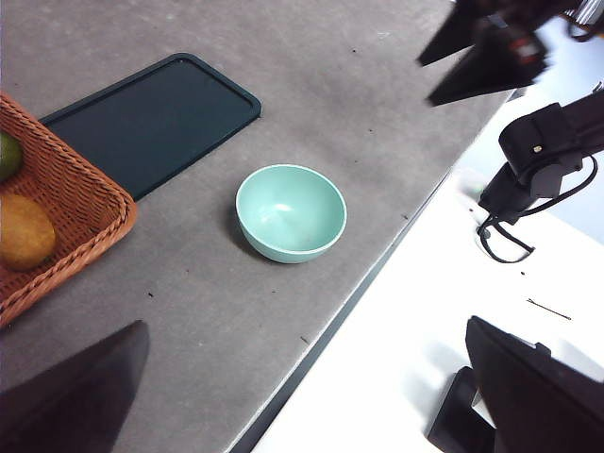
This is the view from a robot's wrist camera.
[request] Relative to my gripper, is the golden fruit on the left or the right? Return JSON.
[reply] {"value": "left"}
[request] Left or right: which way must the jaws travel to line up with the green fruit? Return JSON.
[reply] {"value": "left"}
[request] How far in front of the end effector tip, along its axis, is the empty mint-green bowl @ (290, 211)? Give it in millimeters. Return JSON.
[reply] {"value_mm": 386}
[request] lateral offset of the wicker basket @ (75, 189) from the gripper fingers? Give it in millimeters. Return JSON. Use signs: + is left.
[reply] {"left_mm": 235}
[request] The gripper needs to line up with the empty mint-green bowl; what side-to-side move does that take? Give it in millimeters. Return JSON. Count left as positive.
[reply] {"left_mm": 24}
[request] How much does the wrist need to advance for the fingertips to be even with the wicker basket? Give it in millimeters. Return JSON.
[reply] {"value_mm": 311}
